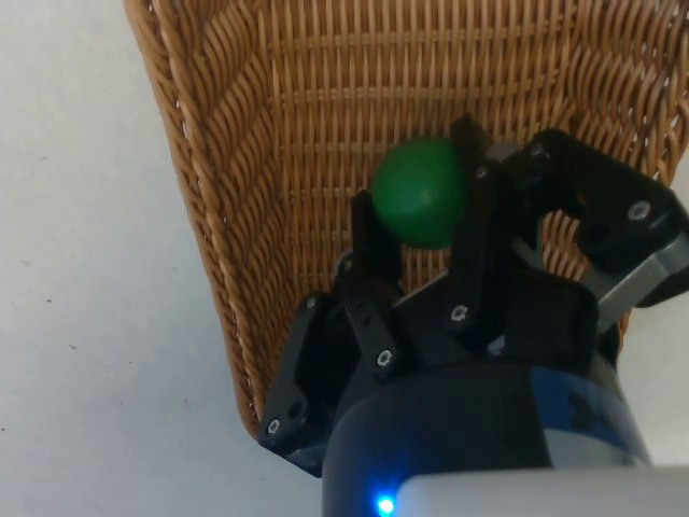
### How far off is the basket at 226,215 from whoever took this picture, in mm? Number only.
272

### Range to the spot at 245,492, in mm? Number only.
528

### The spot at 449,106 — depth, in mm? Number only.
289

